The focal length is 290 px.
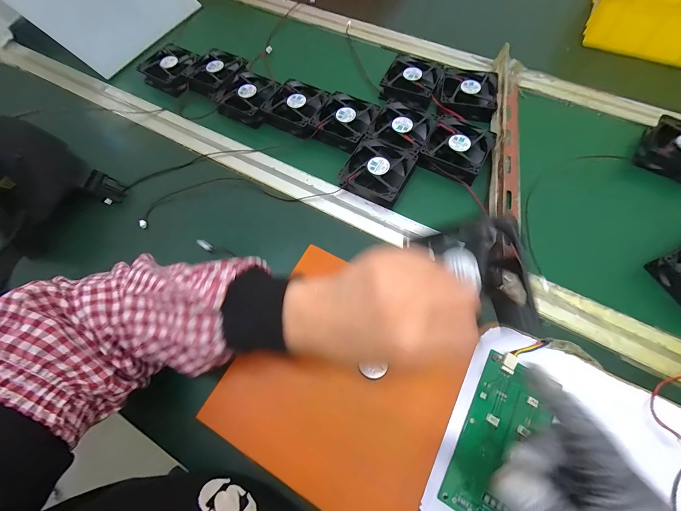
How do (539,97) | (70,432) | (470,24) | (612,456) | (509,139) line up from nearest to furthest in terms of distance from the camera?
(612,456)
(70,432)
(509,139)
(539,97)
(470,24)

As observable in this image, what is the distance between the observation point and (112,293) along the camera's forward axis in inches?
8.95

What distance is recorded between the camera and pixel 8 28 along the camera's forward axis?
504mm

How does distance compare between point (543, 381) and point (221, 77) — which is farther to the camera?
point (221, 77)

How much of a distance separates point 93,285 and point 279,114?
0.327 metres

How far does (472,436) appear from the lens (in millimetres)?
255

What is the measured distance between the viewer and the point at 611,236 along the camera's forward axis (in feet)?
1.408

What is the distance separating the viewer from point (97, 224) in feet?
1.262

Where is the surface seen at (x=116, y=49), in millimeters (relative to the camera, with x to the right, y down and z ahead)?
(-530, -487, 682)

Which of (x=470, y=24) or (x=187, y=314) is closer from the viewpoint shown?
(x=187, y=314)

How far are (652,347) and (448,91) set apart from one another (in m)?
0.395

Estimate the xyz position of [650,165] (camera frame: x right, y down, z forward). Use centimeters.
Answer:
(40.8, -11.9, 38.0)

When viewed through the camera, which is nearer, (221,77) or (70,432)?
(70,432)

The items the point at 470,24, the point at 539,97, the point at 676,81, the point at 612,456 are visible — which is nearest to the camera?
the point at 612,456

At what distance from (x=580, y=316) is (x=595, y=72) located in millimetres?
561

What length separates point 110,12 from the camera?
0.644 meters

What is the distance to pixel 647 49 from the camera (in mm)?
452

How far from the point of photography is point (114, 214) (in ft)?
1.291

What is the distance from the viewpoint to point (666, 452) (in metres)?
0.243

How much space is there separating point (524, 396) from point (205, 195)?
1.465 feet

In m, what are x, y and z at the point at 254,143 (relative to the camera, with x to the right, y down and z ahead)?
(-0.136, -0.178, 0.457)

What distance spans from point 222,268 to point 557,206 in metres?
0.518

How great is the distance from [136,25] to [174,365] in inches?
36.73
